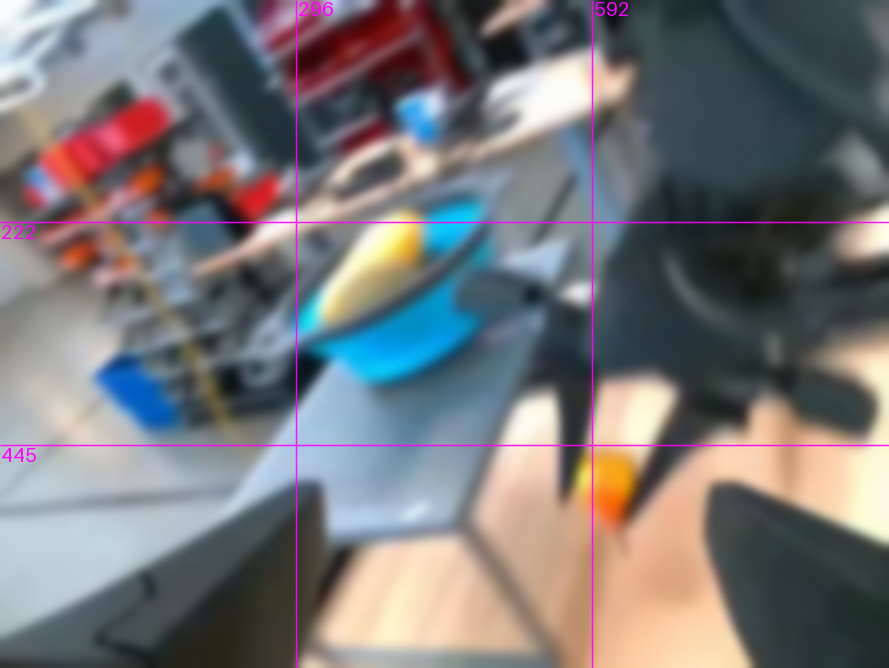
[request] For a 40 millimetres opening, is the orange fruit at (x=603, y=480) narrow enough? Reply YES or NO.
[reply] YES
